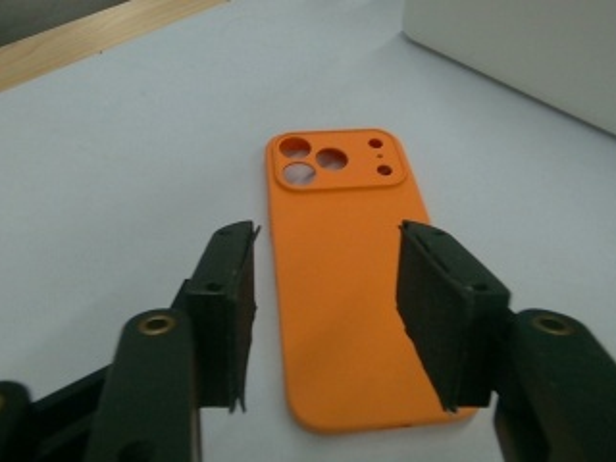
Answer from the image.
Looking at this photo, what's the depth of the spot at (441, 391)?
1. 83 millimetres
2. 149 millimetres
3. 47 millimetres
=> 1
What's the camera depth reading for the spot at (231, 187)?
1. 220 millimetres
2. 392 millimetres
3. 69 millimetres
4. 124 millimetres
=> 1
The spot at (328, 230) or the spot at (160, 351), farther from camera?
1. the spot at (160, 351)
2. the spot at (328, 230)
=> 2
